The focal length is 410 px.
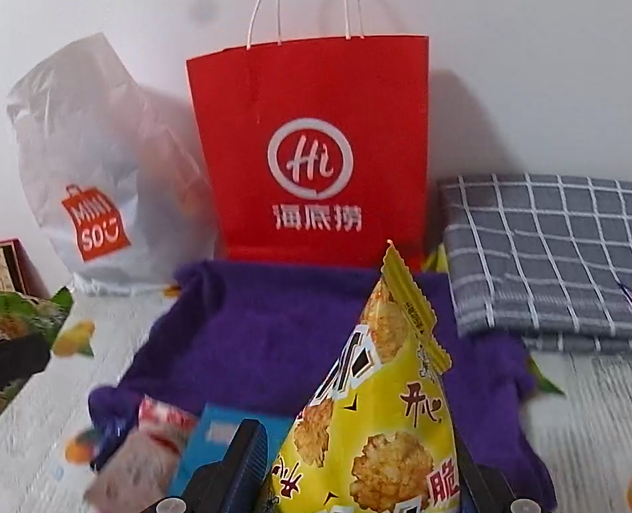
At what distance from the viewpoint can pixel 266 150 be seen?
0.400 meters

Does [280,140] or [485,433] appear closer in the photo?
[485,433]

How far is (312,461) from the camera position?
0.081 meters

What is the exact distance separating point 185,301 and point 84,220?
0.604 ft

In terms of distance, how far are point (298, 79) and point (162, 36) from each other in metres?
0.269

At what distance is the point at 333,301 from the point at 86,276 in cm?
34.1

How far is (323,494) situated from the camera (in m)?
0.076

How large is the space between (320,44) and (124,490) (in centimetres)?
37.9

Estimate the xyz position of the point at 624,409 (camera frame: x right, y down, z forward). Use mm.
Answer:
(284, 129, 278)

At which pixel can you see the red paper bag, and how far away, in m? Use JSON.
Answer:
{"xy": [314, 153], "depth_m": 0.390}

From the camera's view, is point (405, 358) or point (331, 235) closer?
point (405, 358)

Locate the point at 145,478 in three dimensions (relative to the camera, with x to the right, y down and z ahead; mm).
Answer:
(-114, 138, 220)

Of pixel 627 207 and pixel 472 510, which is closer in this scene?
pixel 472 510

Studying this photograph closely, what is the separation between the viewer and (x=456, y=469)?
0.259 feet

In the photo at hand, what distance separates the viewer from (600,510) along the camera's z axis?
205mm

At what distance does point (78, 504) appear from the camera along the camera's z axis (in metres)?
0.255

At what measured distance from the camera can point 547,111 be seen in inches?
17.06

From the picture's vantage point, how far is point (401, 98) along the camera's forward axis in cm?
34.7
